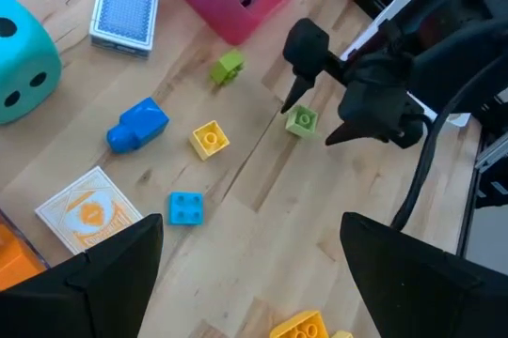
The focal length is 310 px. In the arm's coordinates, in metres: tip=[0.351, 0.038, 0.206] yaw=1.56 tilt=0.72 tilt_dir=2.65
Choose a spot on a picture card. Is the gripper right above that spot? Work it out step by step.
Picture card: pixel (88, 211)
Going straight down, the gripper lands at: (154, 247)
Gap right in the image ≈ -0.063 m
Gap up in the image ≈ 0.029 m
Image right, in the arm's axes = (cos(yaw), sin(yaw)) = (cos(1.56), sin(1.56)) = (0.011, 1.000)
Image up, in the arm's axes = (-sin(yaw), cos(yaw)) = (-1.000, 0.011)
Move = gap right × image right + gap up × image up = -0.063 × (0.011, 1.000) + 0.029 × (-1.000, 0.011) = (-0.030, -0.063) m
Goal = tip + move = (0.351, 0.038) + (-0.030, -0.063) = (0.321, -0.025) m
Length of the move = √((-0.030)² + (-0.063)²) = 0.070 m
Lined up (within 0.02 m)? 0.070 ≥ 0.02, so no
